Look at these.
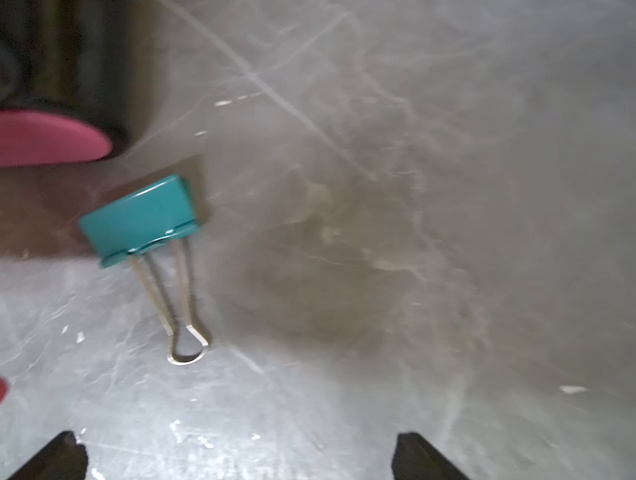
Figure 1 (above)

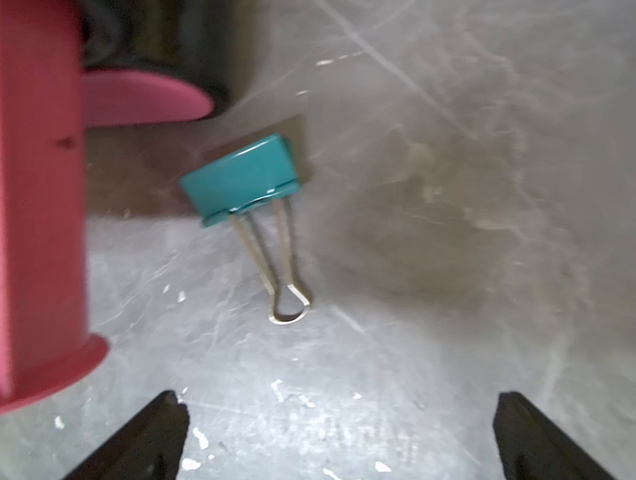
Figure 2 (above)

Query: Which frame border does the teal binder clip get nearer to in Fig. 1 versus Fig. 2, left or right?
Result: Left.
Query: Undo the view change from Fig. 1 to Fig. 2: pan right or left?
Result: Right.
